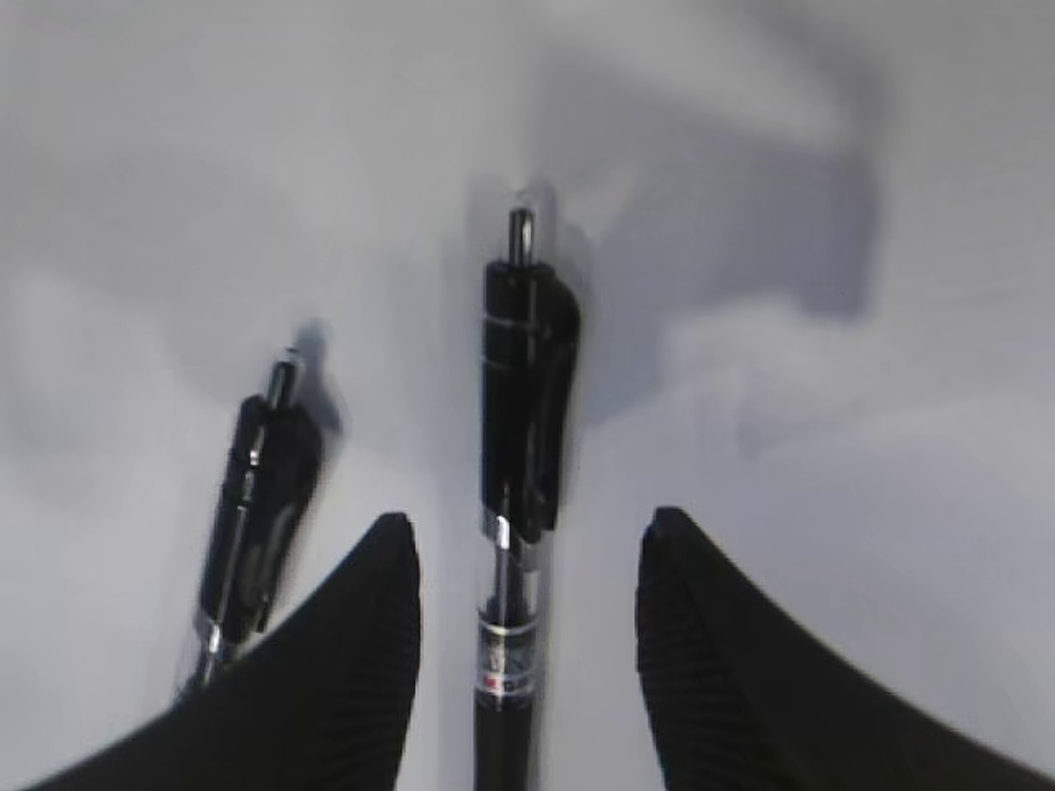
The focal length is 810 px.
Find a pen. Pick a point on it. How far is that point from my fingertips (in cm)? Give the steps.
Where the fingertips would meet: at (523, 534), depth ≈ 12.1 cm
Pen: at (276, 445), depth ≈ 14.3 cm
Forward = object depth - fingertip depth = 14.3 - 12.1 = 2.2 cm
Right of the fingertips ≈ -4.4 cm
Down from the fingertips ≈ -1.1 cm
Distance = sqrt(forward^2 + right^2 + down^2) = sqrt(2.2^2 + (-4.4)^2 + (-1.1)^2) = 5.0 cm
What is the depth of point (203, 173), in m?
0.137
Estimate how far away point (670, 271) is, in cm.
13.6
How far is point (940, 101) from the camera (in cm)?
12.3
